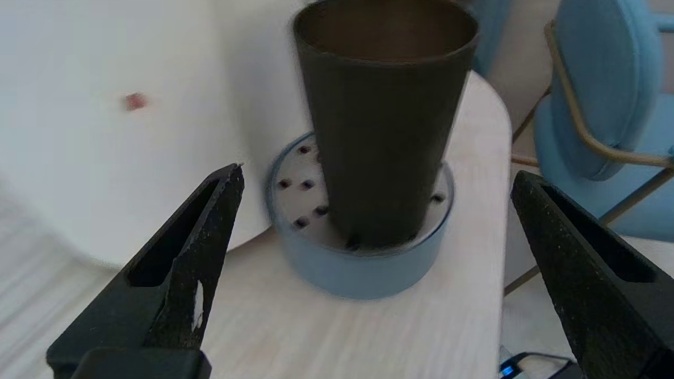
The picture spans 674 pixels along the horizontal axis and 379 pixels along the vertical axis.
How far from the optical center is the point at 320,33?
17.4cm

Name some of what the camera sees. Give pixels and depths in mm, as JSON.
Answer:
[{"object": "cup", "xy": [384, 123], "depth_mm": 155}]

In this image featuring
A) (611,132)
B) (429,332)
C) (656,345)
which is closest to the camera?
(656,345)

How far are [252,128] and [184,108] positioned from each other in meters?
0.04

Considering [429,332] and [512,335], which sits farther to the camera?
[512,335]

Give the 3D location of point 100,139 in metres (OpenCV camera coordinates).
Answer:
(-0.118, -0.025, 0.185)

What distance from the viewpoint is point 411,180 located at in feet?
0.61

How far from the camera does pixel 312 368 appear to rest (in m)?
0.22

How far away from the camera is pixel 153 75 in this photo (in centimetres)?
16.9

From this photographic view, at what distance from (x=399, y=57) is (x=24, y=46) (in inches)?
6.50

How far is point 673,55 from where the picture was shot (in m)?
0.92

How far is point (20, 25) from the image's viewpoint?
14.6 cm

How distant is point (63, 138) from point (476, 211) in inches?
10.90

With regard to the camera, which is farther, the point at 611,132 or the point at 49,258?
the point at 611,132

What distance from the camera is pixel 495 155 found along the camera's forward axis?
0.34m

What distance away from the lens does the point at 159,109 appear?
18.0 cm

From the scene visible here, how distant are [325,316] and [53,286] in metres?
0.20

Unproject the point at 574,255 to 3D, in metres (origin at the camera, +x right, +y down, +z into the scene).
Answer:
(0.061, 0.017, 0.093)
